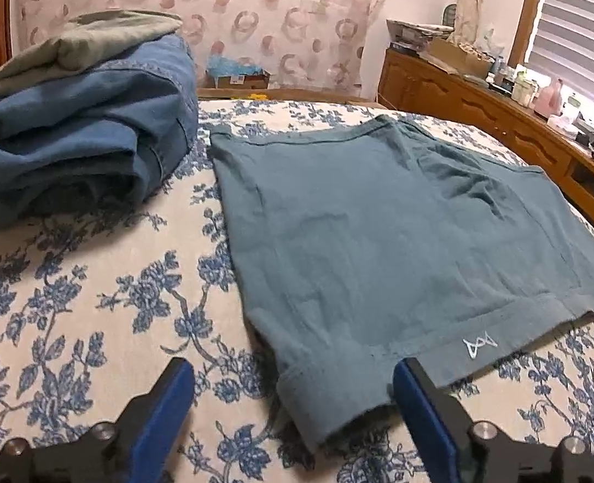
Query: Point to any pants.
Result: <387, 261>
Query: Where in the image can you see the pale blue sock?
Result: pale blue sock not visible
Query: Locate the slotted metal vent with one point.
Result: not in this picture
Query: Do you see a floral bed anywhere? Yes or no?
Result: yes
